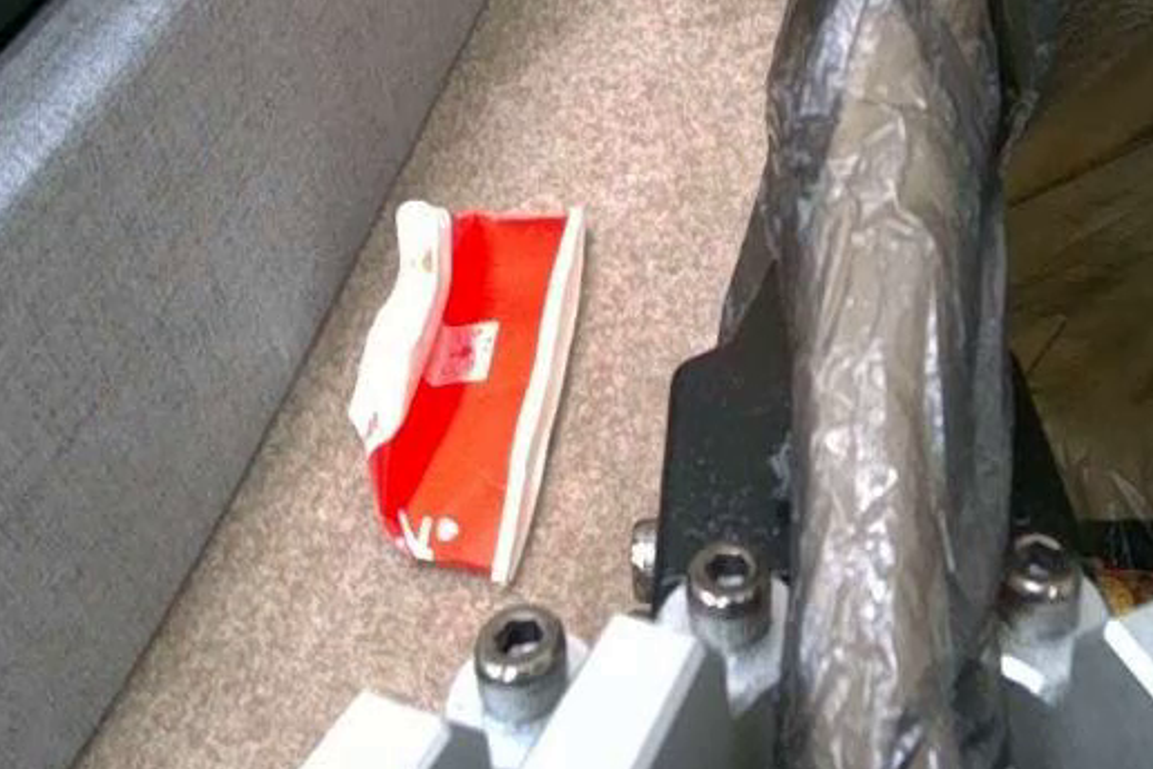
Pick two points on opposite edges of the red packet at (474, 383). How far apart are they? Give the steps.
Physical span: about 9.9 cm
Opposite edges: (363, 359), (558, 401)
Span in the image = sqrt((558 - 363)^2 + (401 - 359)^2) = 199 px
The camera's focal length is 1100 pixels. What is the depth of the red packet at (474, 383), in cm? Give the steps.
Depth = focal length * physical span / span in the image = 1100 * 9.9 / 199 = 54.7 cm
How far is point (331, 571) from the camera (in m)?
0.520
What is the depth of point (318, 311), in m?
0.589
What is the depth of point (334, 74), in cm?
57.8
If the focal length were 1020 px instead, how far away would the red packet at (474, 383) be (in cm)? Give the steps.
Depth = focal length * physical span / span in the image = 1020 * 9.9 / 199 = 50.7 cm
